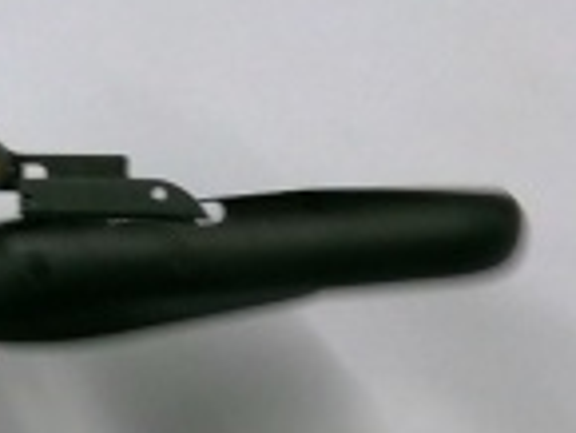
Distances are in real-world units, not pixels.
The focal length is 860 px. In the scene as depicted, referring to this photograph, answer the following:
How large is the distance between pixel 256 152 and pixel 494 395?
14.0 centimetres

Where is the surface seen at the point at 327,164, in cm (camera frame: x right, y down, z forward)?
(1.6, -2.0, 34.8)

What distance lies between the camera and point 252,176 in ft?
1.14

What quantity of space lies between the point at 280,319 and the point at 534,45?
16.8 cm

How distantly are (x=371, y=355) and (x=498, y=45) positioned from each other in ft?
0.52

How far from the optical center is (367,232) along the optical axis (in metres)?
0.19

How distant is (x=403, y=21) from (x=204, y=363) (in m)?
0.19

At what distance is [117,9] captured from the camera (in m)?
0.42

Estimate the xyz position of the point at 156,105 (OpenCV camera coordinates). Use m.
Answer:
(-0.057, -0.047, 0.379)

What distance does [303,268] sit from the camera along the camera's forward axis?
7.49 inches

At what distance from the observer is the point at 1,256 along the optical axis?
17.7 cm

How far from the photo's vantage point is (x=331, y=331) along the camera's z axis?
30.0cm

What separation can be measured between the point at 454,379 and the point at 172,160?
14.8cm

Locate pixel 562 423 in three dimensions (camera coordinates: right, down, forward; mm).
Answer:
(87, 66, 270)

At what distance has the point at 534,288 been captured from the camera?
0.990 feet

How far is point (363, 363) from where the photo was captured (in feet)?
0.95

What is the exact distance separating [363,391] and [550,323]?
0.07 meters

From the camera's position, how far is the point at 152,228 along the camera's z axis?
0.19 metres
